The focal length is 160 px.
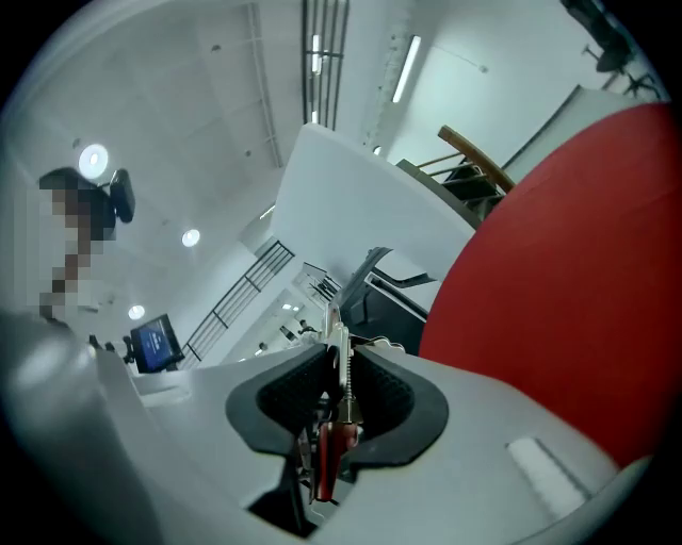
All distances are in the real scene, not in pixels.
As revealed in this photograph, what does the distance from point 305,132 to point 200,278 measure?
577.3 cm

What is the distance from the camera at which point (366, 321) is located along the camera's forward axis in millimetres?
883

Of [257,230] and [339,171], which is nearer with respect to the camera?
[339,171]

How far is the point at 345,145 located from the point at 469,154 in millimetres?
1728

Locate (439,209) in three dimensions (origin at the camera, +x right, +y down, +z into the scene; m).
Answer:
(0.656, -0.405, 0.953)

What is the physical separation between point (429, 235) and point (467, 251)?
0.428 metres

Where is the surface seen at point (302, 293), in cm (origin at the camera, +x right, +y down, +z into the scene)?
(-120.3, 72.8, 473.7)

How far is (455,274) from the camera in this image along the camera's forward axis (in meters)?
0.657

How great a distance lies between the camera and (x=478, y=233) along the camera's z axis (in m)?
0.681

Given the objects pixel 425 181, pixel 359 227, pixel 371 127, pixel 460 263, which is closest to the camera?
pixel 460 263

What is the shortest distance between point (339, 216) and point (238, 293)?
4590 mm

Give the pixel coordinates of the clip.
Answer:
[338, 352]

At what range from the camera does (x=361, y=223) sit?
145.6 cm

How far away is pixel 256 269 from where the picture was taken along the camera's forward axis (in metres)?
4.816

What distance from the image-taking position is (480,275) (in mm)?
483

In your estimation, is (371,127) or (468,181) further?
(371,127)

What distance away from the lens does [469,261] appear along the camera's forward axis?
0.608m

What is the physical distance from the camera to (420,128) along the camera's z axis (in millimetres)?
2441
